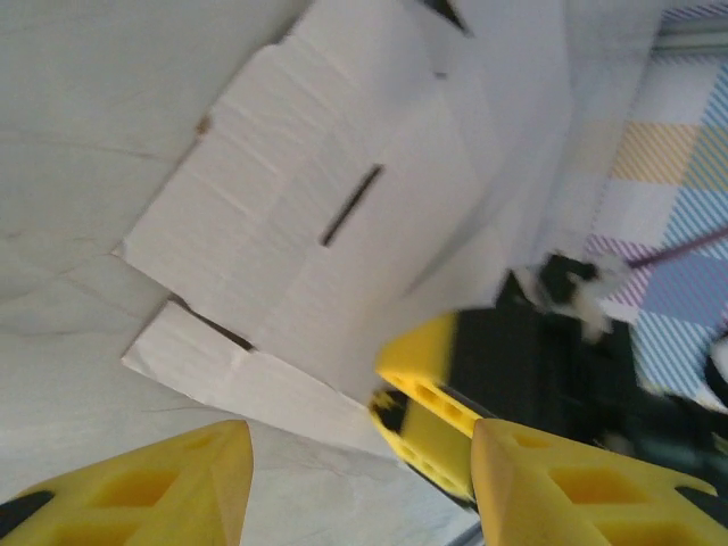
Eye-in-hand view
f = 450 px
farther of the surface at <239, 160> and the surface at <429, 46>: The surface at <429, 46>
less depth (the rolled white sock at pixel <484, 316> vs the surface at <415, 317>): Not found
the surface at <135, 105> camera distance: 12.0 centimetres
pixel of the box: <307, 216>
